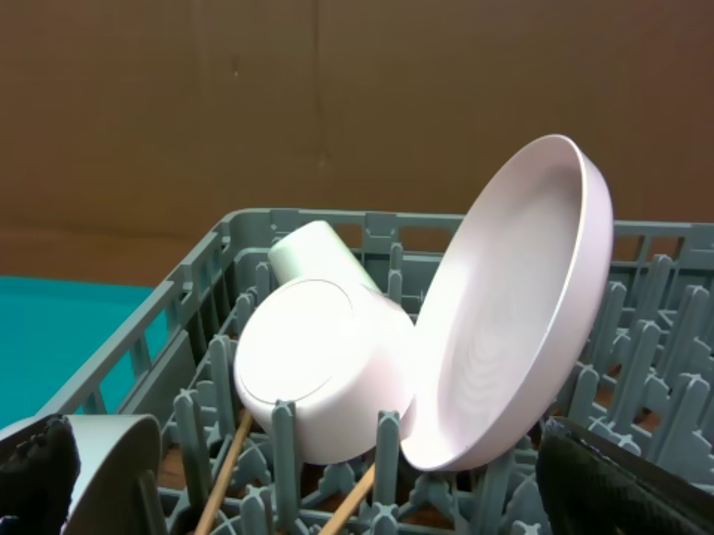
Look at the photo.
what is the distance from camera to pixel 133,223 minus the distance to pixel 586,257 19.9 in.
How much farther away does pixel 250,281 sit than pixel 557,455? 15.6 in.
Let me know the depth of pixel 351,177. 23.3 in.
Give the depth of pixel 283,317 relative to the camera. 11.4 in.
